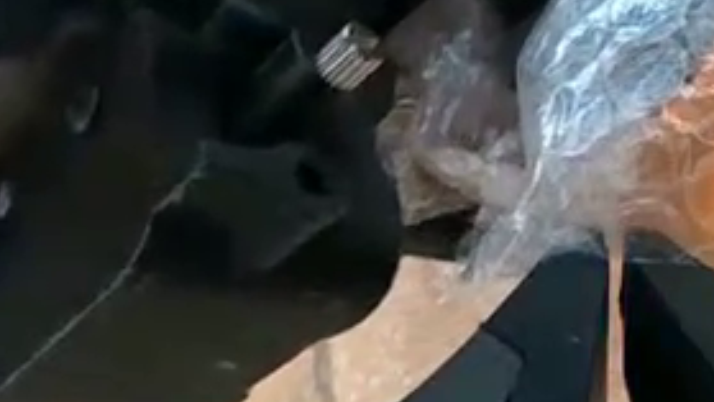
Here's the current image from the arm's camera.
depth at point (229, 193): 97 mm
closest to lens, point (474, 39) or point (528, 341): point (528, 341)
measured depth of point (159, 201): 97 mm
point (321, 400) distance to camera: 305 mm
range to point (574, 80): 118 mm
point (357, 382) depth from viewpoint: 294 mm
